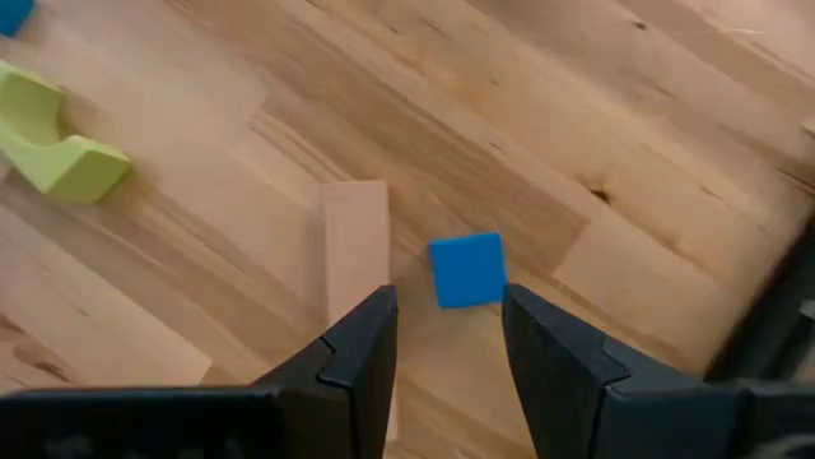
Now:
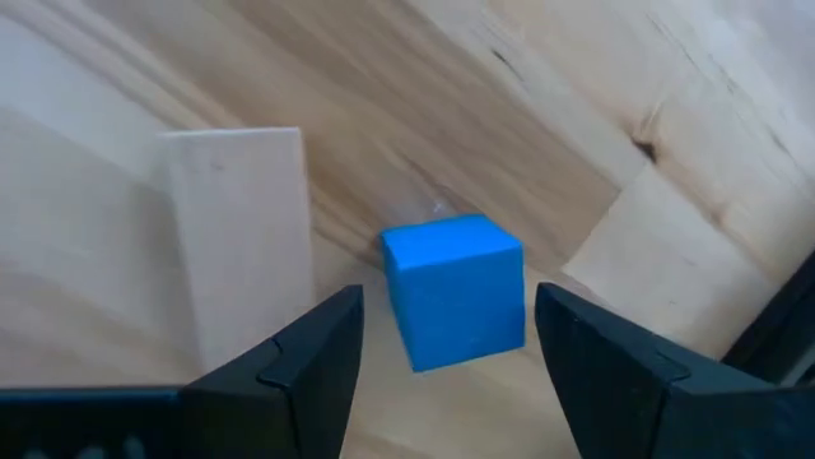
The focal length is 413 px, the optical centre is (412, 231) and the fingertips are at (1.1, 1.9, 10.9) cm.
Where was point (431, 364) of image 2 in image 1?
[451, 305]
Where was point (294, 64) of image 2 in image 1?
[384, 152]
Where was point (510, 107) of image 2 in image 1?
[504, 173]
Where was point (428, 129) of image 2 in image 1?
[458, 186]
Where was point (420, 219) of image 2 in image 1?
[452, 235]
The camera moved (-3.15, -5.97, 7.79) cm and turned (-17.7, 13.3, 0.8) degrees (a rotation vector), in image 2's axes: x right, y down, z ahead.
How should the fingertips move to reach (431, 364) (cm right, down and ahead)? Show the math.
In image 1: (451, 305)
Lens distortion: small
Without the rotation = (451, 305) rotated by (17.7, -13.3, -0.8) degrees = (354, 176)
Disparity in y = 176 − 364 = -188 px
Pixels from centre = 176 − 231 = -55 px
Depth = (focal length × move down − pixels from centre × move ahead) / disparity = (413 × (-5.97) − (-55) × 7.79) / (-188) = (-2465.61 − (-428.45)) / (-188) = -2037.16 / (-188) = 10.8 cm
Right of the camera = (x − centre x) × depth / focal length = (431 − 412) × 10.8 / 413 = 0.5 cm
Down from the camera = (y − centre y) × depth / focal length = (364 − 231) × 10.8 / 413 = 3.5 cm
Offset = (right, down, depth) − fingertips = (0.5, 3.5, 10.8) − (1.1, 1.9, 10.9) = (-0.6, 1.6, -0.1) cm
If I closed now, would that point be between the fingertips? maybe
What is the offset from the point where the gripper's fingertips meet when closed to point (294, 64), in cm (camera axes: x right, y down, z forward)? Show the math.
In image 1: (384, 152)
Lens distortion: small
Without the rotation = (384, 152) rotated by (17.7, -13.3, -0.8) degrees = (271, -1)
Disparity in y = -1 − 64 = -65 px
Pixels from centre = -1 − 231 = -232 px
Depth = (focal length × move down − pixels from centre × move ahead) / disparity = (413 × (-5.97) − (-232) × 7.79) / (-65) = (-2465.61 − (-1807.28)) / (-65) = -658.33 / (-65) = 10.1 cm
Right of the camera = (x − centre x) × depth / focal length = (294 − 412) × 10.1 / 413 = -2.9 cm
Down from the camera = (y − centre y) × depth / focal length = (64 − 231) × 10.1 / 413 = -4.1 cm
Offset = (right, down, depth) − fingertips = (-2.9, -4.1, 10.1) − (1.1, 1.9, 10.9) = (-4.0, -6.0, -0.8) cm
If I closed now, would that point be between the fingertips? no
